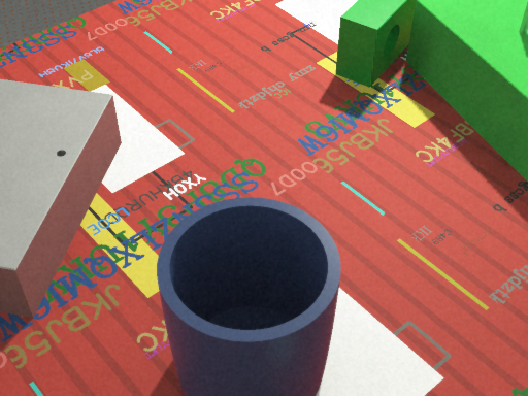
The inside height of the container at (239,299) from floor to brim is 0.064 meters.
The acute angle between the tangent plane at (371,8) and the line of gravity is 90°.
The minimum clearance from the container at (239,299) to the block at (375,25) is 0.172 meters.
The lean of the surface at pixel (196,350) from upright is 1°.
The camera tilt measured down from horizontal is 46°.
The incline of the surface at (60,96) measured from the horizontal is 0°.
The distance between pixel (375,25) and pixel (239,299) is 0.189 meters.
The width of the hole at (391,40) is 0.021 meters.
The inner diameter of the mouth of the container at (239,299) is 0.058 meters.
